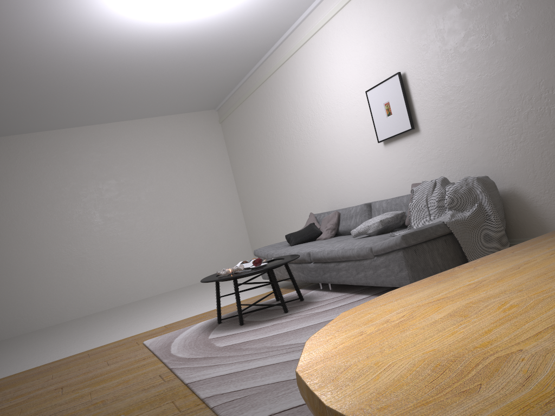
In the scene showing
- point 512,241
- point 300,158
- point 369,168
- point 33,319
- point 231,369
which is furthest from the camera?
point 33,319

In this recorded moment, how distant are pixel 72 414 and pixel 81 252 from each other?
5906 mm

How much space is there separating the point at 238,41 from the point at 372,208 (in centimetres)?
299

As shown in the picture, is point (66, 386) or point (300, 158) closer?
point (66, 386)

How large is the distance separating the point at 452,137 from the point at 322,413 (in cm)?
438

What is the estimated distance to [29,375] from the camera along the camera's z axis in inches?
167

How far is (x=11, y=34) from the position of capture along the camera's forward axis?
4.72m

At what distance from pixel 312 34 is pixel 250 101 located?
236 centimetres

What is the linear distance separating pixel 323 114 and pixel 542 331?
19.7 feet

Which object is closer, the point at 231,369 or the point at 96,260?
the point at 231,369

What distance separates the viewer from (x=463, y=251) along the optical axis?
3.60 metres

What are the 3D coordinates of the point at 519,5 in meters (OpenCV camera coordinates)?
(1.62, -1.48, 3.50)

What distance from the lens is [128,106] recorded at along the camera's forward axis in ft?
26.1

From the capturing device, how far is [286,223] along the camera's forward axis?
7.83 metres

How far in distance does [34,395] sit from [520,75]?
4292 millimetres

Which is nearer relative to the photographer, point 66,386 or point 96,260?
point 66,386

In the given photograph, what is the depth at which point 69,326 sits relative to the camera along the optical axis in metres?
7.16

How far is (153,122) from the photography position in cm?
899

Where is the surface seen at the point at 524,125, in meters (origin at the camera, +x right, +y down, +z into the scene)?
(1.74, -0.64, 3.67)

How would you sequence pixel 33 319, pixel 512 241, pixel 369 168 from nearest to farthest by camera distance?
1. pixel 512 241
2. pixel 369 168
3. pixel 33 319

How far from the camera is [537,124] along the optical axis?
141 inches

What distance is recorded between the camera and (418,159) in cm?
477

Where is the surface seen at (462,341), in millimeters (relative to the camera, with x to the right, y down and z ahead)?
(94, 76, 273)
